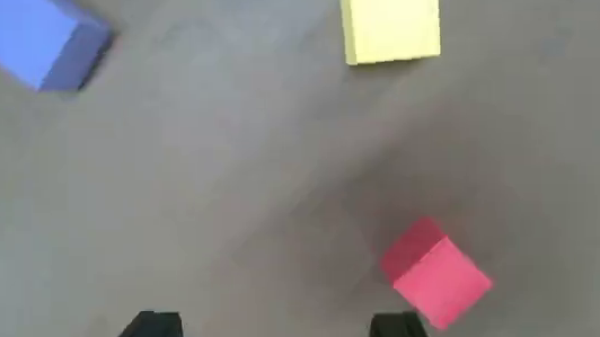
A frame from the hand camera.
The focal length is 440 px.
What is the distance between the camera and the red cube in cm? 35.0
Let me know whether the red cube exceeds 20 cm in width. no
